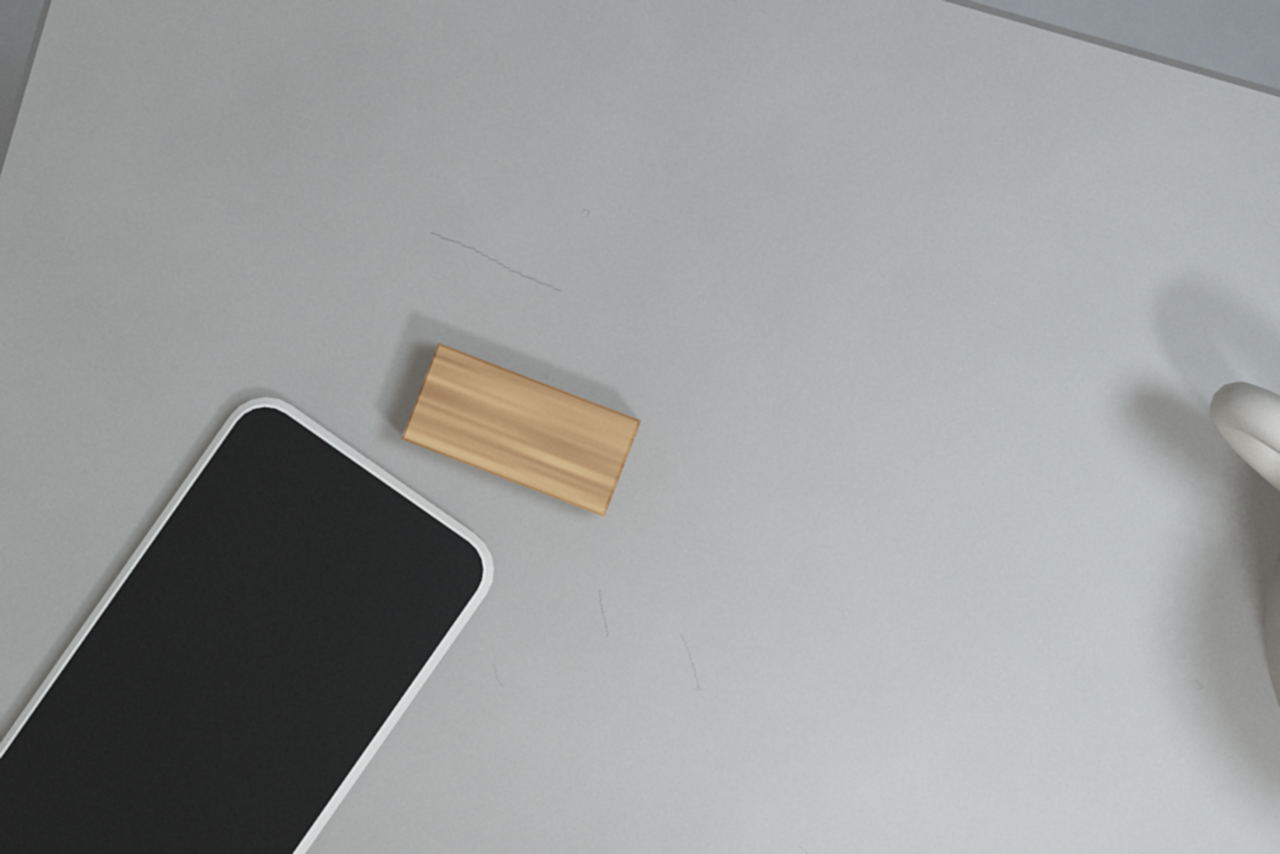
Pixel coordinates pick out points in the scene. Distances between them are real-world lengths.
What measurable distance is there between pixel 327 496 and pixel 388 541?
0.054 ft

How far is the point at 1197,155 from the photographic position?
729 mm

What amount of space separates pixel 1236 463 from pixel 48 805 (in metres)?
0.270

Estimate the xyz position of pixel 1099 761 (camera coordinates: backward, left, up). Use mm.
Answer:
(-727, -101, -74)

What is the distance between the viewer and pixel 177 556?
0.719 metres

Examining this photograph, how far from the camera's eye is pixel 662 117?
0.729 metres

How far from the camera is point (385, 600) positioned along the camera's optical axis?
719mm

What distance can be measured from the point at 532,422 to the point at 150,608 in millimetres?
93

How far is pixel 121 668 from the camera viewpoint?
0.719 metres

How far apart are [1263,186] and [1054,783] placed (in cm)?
13.9

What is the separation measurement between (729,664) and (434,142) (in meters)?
0.132

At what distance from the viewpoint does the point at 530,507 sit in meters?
0.728

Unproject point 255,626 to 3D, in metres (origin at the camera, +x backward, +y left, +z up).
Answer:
(-0.719, 0.084, -0.043)

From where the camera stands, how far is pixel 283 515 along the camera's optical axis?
2.360 ft

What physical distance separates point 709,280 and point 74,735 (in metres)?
0.170

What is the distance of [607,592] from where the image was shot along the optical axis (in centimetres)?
72.7

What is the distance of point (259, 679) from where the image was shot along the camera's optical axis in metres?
0.719

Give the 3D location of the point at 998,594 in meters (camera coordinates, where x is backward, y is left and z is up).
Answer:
(-0.727, -0.079, -0.037)
